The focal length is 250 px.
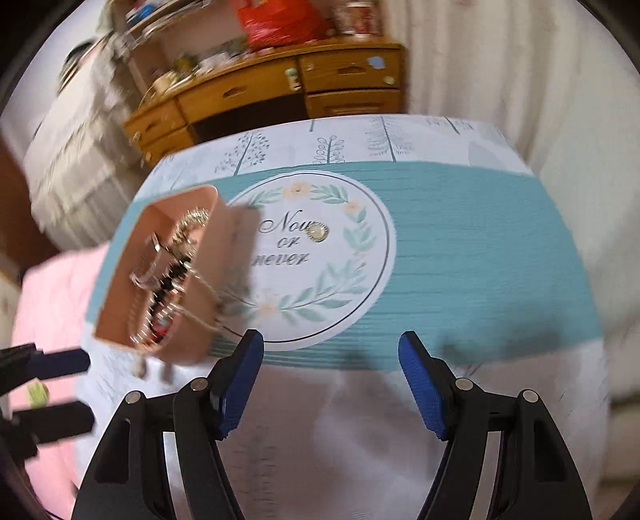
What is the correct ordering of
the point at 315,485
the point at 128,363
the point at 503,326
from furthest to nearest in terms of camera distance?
the point at 128,363 > the point at 503,326 > the point at 315,485

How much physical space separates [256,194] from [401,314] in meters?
0.21

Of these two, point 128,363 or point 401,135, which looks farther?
point 401,135

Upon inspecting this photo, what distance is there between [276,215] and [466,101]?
0.52m

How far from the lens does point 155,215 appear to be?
24.5 cm

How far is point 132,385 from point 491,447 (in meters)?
0.33

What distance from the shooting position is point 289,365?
0.17 metres

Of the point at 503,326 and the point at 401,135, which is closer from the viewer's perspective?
the point at 503,326

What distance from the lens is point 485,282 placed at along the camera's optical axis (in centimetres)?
17.9

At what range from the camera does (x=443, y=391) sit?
0.07m

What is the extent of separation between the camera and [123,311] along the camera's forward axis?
197 millimetres

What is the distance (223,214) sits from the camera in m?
0.22

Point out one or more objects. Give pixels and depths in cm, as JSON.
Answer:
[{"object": "brooch", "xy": [315, 232], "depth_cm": 22.5}]

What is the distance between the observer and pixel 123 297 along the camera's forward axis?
0.20m

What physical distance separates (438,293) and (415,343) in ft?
0.31

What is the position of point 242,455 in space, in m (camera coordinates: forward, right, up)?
(0.139, -0.066, -0.136)

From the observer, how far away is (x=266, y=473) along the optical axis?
0.429 ft

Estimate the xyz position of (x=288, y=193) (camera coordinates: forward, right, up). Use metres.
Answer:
(0.259, -0.047, 0.089)
